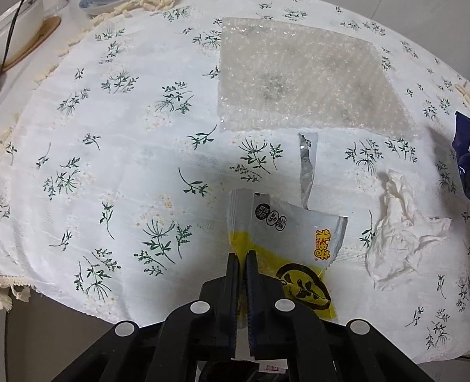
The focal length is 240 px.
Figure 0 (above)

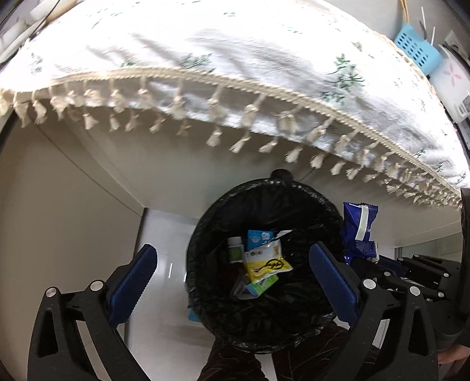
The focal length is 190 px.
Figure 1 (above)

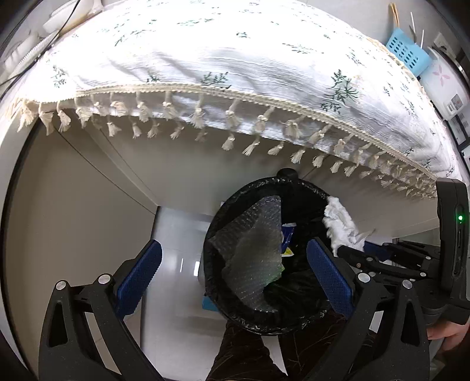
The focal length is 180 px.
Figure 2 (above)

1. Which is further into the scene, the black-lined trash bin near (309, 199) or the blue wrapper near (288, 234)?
The blue wrapper
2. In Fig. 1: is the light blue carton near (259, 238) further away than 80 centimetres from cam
No
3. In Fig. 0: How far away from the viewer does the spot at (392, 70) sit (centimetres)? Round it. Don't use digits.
Twenty-six centimetres
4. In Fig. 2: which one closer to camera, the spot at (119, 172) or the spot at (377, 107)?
The spot at (377, 107)
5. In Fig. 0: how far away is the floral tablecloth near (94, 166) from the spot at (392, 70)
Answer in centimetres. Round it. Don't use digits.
Thirty-nine centimetres
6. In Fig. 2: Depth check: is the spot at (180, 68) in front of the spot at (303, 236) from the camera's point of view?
Yes
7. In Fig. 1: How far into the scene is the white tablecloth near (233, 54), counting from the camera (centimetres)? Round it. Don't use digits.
Ten centimetres
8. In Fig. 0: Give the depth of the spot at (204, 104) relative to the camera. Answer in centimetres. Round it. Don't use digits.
Twenty-one centimetres
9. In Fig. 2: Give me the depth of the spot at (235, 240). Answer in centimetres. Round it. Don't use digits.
Thirty-two centimetres
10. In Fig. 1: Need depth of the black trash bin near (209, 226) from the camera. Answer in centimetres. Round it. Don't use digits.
Twenty-seven centimetres
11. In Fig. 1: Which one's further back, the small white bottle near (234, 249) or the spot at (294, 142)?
The small white bottle near (234, 249)
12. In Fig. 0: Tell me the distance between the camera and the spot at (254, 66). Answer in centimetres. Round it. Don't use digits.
Twenty-four centimetres
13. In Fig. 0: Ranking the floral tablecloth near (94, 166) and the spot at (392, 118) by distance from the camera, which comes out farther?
The spot at (392, 118)
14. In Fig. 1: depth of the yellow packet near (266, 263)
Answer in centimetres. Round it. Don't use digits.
Forty-one centimetres
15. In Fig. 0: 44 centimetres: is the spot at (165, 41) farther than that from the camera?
No
